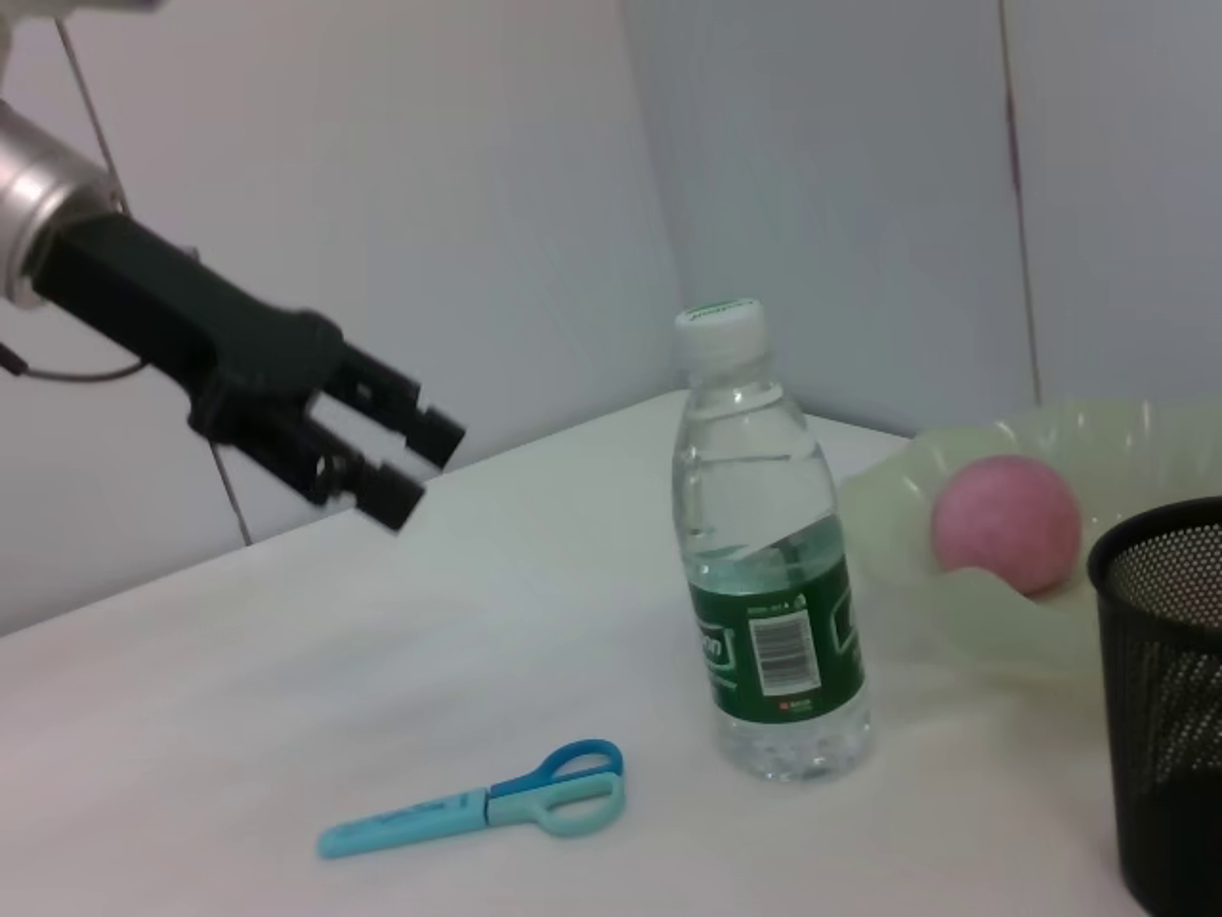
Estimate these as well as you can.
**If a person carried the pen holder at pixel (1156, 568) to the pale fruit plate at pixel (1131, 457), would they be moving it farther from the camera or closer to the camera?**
farther

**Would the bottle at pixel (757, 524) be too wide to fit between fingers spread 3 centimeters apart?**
yes

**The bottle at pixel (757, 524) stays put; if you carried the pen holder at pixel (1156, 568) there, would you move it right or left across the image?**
left

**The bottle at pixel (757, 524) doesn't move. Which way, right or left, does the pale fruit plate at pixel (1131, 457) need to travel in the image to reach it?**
left

